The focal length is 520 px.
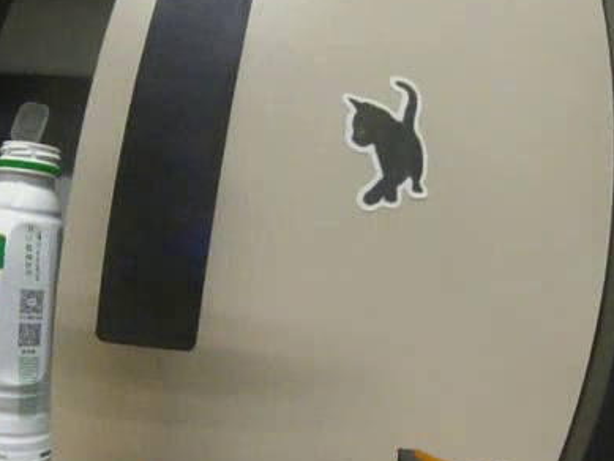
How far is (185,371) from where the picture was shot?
0.158m

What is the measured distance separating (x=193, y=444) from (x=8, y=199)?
15.6 centimetres

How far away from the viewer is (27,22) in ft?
1.557

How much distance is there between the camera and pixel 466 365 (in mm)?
178

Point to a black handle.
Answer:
[177,150]

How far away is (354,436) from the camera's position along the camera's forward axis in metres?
0.169

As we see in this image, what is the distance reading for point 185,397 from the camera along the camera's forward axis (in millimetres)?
158

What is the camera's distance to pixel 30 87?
481mm

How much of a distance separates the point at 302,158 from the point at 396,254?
0.161 ft

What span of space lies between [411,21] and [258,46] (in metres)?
0.060

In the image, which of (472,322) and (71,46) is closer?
(472,322)

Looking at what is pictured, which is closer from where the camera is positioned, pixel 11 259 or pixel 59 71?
pixel 11 259

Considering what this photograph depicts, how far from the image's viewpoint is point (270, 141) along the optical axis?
0.164m

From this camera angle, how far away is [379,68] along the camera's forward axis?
0.171 metres

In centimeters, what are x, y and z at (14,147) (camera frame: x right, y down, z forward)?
(-14.3, -4.9, 21.7)

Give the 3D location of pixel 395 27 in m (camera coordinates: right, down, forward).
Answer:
(0.034, -0.086, 0.173)

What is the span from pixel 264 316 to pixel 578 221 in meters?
0.135

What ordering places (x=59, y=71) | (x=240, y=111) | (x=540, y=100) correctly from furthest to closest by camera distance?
1. (x=59, y=71)
2. (x=540, y=100)
3. (x=240, y=111)
